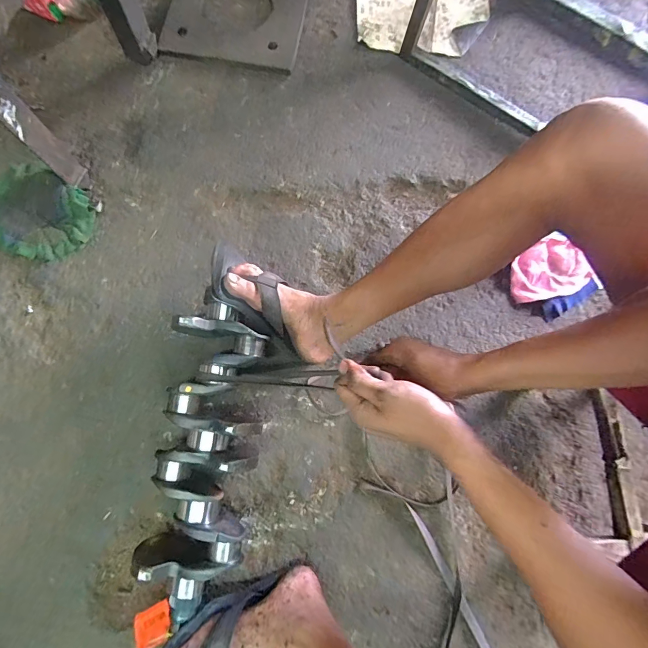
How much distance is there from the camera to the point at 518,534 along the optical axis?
302mm

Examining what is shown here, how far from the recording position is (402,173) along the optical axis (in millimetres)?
793

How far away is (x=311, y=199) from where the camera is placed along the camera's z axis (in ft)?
2.49

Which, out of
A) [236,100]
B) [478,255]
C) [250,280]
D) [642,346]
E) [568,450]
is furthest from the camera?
[236,100]

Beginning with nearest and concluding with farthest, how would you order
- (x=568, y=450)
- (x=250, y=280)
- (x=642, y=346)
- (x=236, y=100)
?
(x=642, y=346), (x=250, y=280), (x=568, y=450), (x=236, y=100)

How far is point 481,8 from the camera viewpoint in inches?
35.42

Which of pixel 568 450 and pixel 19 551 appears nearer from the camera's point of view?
pixel 19 551

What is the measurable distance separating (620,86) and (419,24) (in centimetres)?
49.3

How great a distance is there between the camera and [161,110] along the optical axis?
773 millimetres

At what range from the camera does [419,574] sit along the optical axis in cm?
64.6

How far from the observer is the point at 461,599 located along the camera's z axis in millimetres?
641

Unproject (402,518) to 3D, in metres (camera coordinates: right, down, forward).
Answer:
(0.132, 0.336, 0.657)

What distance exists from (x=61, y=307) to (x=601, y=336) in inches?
32.14

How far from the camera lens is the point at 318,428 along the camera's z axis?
66.6cm

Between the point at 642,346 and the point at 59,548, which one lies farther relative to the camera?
the point at 59,548

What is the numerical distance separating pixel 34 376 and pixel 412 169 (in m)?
0.85

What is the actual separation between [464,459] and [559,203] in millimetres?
301

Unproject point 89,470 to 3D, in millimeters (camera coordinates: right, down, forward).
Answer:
(-416, 257, 626)

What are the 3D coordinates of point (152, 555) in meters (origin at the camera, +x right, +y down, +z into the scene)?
(-0.252, 0.336, 0.525)

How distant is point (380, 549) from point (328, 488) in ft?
0.44

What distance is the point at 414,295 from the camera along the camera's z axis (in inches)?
21.57

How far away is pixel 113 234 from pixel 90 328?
19.0 centimetres

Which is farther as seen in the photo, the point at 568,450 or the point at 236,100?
the point at 236,100
